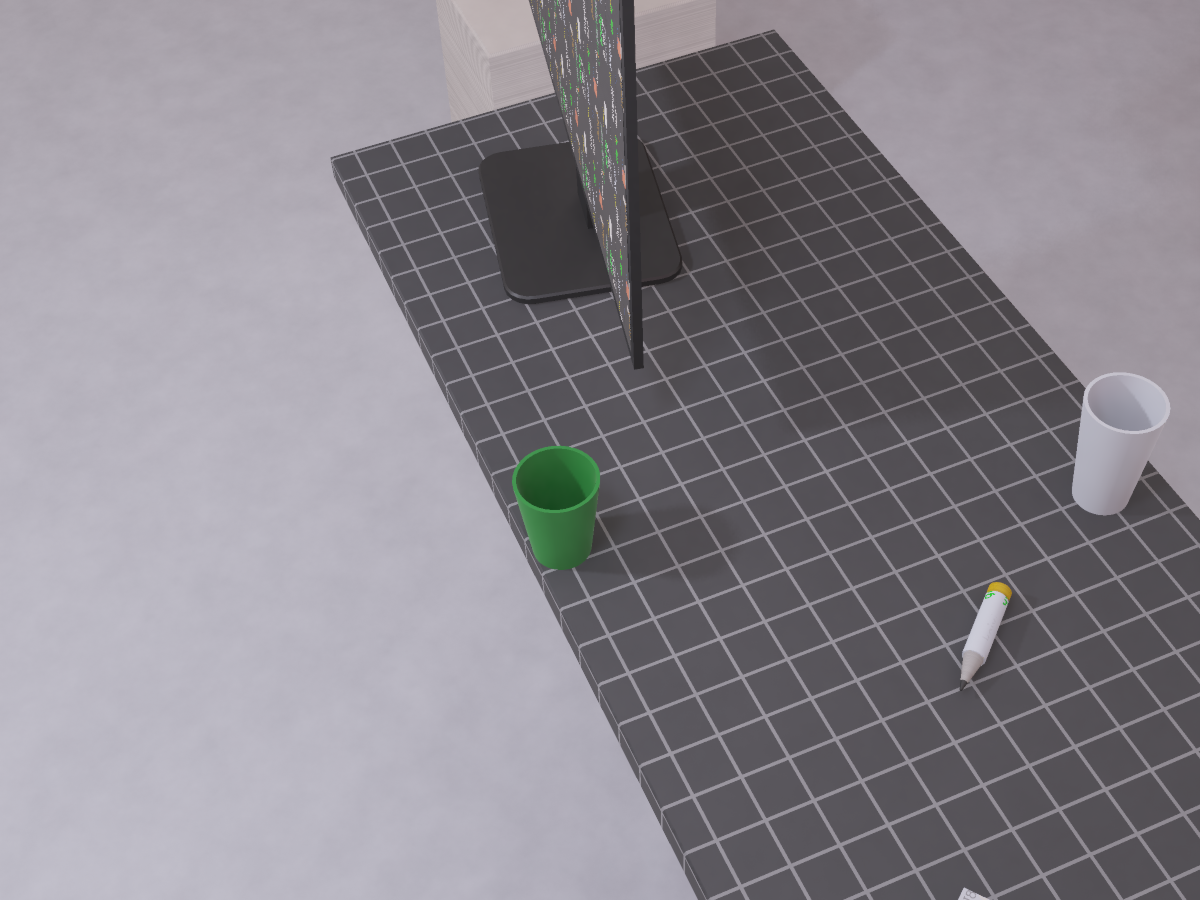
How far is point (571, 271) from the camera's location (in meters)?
1.562

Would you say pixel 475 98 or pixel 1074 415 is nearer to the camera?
pixel 1074 415

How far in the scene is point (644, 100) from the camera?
1746mm

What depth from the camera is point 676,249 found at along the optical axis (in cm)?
157.6

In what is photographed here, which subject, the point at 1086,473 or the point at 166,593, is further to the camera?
the point at 166,593

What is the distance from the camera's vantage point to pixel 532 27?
2.359 metres

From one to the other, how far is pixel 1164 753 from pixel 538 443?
561mm

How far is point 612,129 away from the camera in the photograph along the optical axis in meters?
1.236

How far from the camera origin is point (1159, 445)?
2.267 metres

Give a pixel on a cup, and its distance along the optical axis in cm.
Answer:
[1112,449], 129.0 cm

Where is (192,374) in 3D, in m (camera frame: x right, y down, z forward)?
(-0.593, -0.110, 2.427)

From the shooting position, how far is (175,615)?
84.30 inches

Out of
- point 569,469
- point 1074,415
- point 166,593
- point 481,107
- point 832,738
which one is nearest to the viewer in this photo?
point 832,738

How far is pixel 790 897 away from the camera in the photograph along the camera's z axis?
1.148 metres

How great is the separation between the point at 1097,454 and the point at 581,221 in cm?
55.5

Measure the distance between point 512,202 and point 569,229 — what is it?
0.070 metres

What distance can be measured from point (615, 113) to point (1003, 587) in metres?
0.470

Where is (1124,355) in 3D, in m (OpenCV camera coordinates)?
(0.749, -0.135, 2.381)
